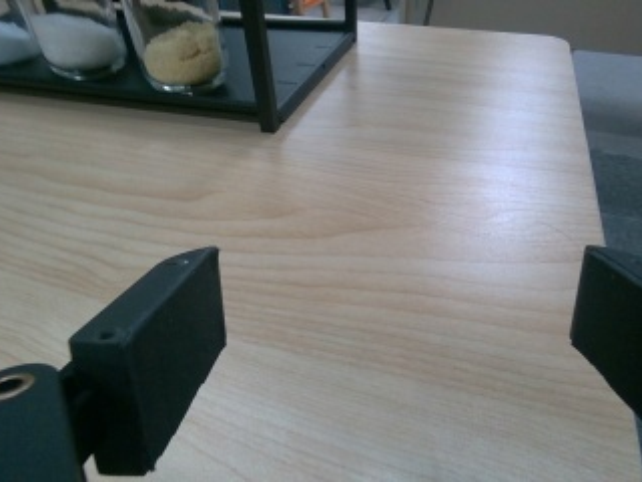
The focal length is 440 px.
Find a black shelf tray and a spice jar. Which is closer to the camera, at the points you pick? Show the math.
Black shelf tray: at (283, 51), depth ≈ 37.8 cm
Spice jar: at (175, 27), depth ≈ 27.3 cm
Comparison: 27.3 < 37.8
Answer: spice jar
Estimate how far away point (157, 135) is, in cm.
28.8
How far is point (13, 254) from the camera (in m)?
0.202
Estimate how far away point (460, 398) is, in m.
0.148
